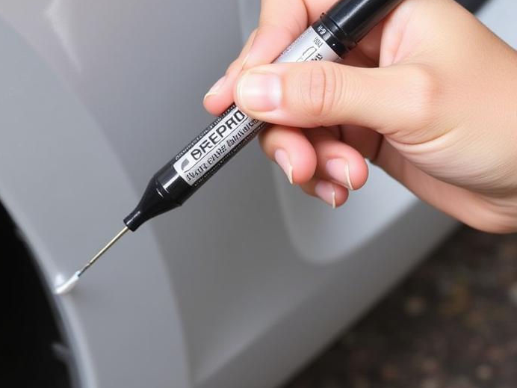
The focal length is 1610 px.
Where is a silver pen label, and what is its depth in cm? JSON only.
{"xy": [238, 121], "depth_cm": 47.7}
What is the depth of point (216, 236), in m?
0.521
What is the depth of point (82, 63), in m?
0.465
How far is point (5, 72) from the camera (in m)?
0.455
